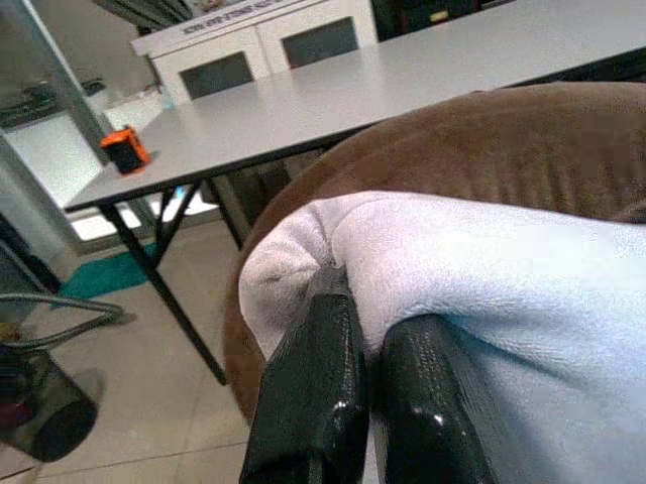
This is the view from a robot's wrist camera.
Query: What is the distance between the camera and the orange block at (x=125, y=150)?
Result: 86.5 centimetres
Query: What's the orange block at (x=125, y=150)'s width?
Result: 7.2 centimetres
Query: Measure the orange block at (x=125, y=150) for me, longest side.
Result: 10.2 centimetres
